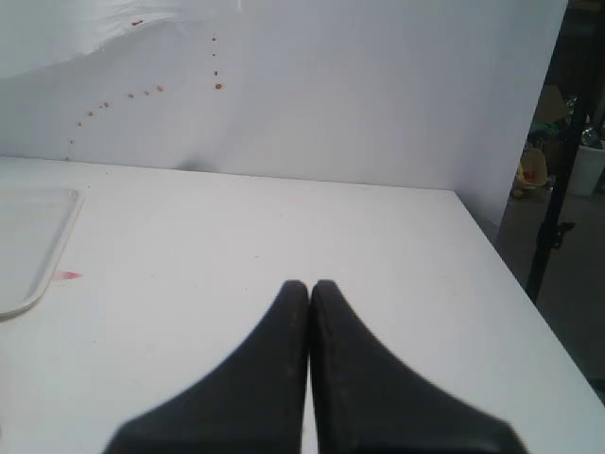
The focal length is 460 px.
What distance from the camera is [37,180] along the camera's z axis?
0.663m

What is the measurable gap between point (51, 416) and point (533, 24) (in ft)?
2.182

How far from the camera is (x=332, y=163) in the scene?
723 millimetres

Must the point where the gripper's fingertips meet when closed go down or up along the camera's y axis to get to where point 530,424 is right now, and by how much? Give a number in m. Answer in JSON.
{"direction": "down", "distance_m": 0.125}

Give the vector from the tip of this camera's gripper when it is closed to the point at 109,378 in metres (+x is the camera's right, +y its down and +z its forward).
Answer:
(-0.148, 0.097, 0.237)

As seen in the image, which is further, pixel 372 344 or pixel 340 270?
pixel 340 270

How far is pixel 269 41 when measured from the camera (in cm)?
64.0

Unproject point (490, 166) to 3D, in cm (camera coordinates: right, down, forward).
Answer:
(28.3, -6.0, 70.3)

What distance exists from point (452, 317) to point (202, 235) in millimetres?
295

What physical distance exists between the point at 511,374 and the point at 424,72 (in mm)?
415

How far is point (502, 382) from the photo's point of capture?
379mm

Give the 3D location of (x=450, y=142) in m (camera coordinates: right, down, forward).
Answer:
(0.221, -0.096, 0.695)

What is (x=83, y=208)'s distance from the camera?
598mm

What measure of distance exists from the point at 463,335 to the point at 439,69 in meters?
0.376

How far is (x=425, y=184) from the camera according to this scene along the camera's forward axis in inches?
28.88

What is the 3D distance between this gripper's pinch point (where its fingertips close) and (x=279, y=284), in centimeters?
36.7

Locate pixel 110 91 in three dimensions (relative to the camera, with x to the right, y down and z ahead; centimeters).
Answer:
(-27.7, -16.8, 68.0)

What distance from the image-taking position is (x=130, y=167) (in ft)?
2.399

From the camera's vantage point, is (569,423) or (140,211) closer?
(569,423)

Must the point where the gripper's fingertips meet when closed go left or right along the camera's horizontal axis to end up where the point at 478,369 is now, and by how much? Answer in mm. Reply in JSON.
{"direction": "right", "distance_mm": 146}

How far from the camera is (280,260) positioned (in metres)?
0.524

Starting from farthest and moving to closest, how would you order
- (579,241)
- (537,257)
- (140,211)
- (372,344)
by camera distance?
(579,241) → (537,257) → (140,211) → (372,344)

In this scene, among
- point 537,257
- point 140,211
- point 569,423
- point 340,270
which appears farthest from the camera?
point 537,257

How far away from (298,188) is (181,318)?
0.330 m

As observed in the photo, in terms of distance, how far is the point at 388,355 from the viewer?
0.265 ft

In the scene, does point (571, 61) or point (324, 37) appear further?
point (571, 61)

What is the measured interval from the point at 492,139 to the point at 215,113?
0.408 metres
